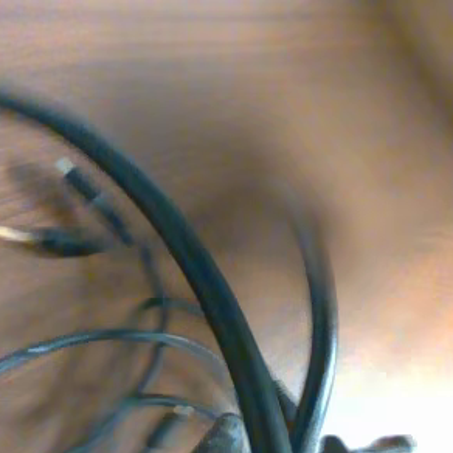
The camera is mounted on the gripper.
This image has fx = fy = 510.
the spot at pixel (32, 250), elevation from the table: 0 centimeters.
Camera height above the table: 26 centimeters.
